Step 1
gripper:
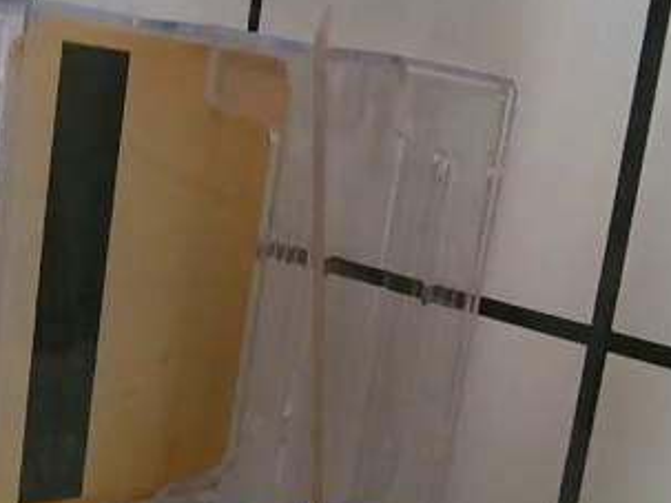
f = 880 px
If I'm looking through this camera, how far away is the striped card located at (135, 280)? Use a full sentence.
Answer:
Seen from the camera, the striped card located at (135, 280) lies at a depth of 16.2 cm.
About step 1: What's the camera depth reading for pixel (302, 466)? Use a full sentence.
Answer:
The distance from the camera to pixel (302, 466) comes out to 20.5 cm.
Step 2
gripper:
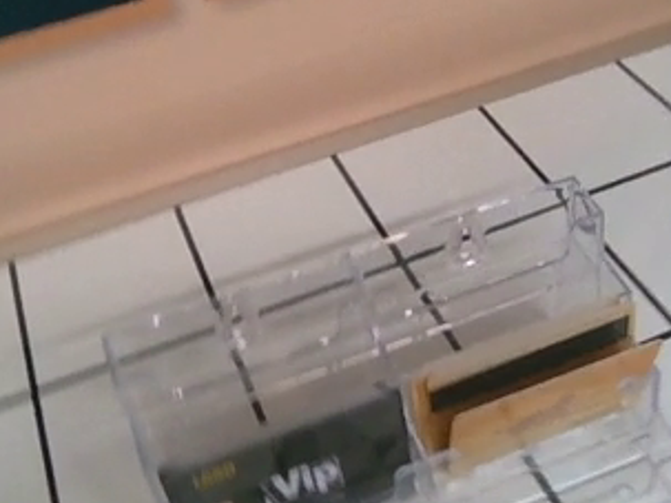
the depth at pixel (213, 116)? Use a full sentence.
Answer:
Pixel (213, 116) has a depth from the camera of 52.3 cm.
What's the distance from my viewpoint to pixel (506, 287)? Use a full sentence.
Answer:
The distance between the lens and pixel (506, 287) is 45.0 cm.
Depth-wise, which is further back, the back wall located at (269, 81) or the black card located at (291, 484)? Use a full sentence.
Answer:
Comparing the black card located at (291, 484) and the back wall located at (269, 81), the more distant object is the back wall.
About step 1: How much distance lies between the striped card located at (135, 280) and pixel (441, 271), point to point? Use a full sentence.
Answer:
The real-world distance between the striped card located at (135, 280) and pixel (441, 271) is approximately 6.3 cm.
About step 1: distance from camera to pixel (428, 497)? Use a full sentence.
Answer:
Pixel (428, 497) lies at roughly 18.9 cm from the camera.
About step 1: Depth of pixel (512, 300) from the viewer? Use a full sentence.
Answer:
Looking through the camera, pixel (512, 300) is about 17.5 cm away.
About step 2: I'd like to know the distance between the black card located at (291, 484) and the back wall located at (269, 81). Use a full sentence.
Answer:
Between the black card located at (291, 484) and the back wall located at (269, 81), the distance is 27.5 cm.
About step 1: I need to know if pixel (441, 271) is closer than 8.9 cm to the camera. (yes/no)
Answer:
no
